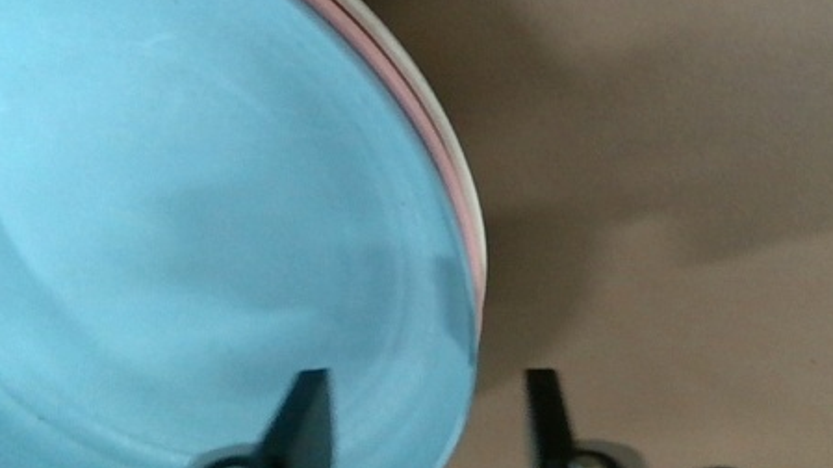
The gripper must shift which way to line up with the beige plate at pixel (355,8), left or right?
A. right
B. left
B

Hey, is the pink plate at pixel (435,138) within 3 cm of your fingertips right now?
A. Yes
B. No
B

